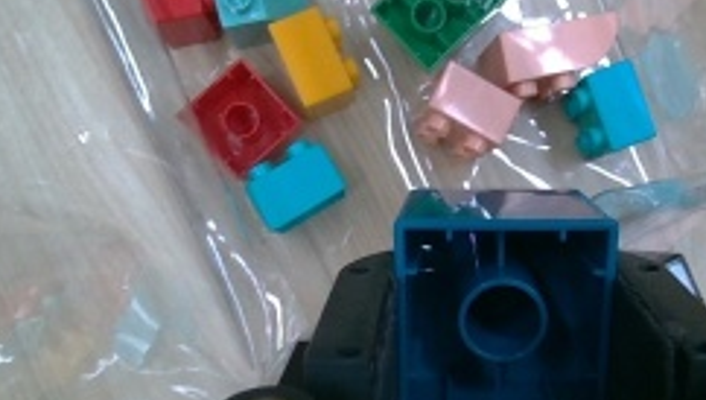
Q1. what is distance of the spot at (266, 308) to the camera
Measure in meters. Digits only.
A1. 0.264

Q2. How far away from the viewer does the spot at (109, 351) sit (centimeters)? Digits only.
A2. 26.3

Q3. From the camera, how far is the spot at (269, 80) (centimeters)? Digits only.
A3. 26.7

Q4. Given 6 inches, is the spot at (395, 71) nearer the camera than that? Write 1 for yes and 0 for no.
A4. 0

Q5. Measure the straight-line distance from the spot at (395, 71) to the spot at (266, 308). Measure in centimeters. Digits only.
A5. 11.0

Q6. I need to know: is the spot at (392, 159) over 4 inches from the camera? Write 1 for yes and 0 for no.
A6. 1

